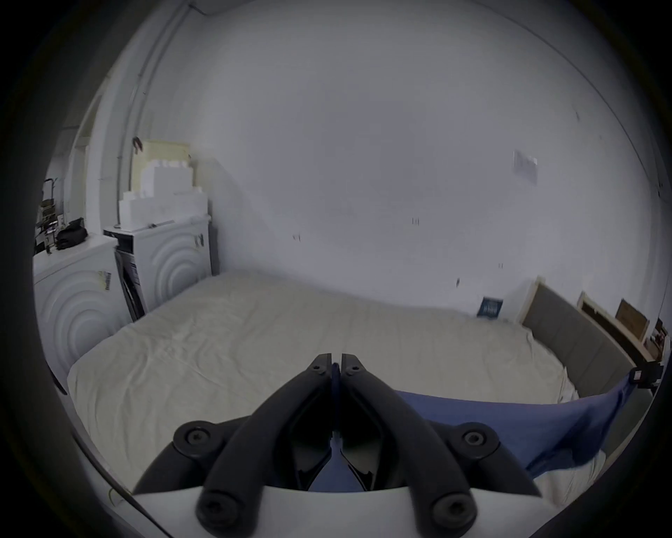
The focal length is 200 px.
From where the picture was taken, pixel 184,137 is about 105 cm away.
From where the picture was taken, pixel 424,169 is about 88 cm away.
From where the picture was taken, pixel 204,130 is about 101 cm away.
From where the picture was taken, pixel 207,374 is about 45 cm away.
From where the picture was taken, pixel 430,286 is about 106 cm away.
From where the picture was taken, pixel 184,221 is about 88 cm away.
